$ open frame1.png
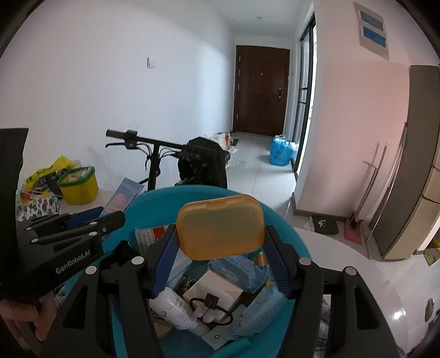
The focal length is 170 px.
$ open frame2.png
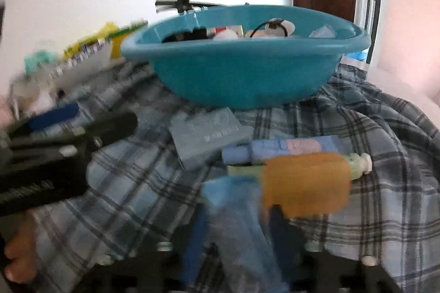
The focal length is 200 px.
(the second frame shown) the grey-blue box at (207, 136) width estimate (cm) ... 6
